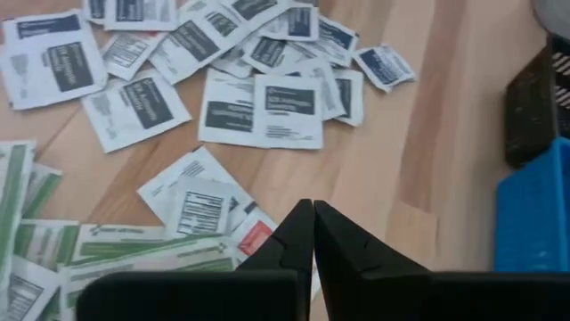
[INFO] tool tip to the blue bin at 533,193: 6.9 inches
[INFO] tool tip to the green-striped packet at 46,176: 6.3 inches
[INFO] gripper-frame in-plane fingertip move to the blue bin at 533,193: 6.1 inches right, 1.3 inches down
